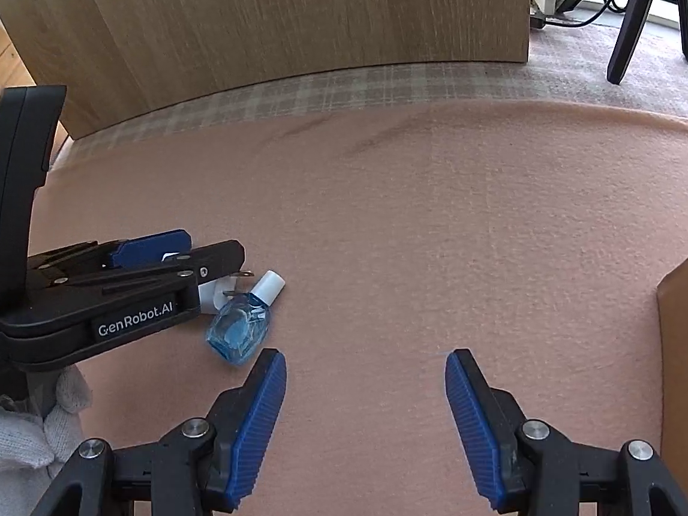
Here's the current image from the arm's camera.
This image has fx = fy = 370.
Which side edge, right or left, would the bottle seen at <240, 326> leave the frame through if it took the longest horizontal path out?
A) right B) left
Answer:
A
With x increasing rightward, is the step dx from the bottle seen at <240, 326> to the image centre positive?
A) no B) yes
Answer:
B
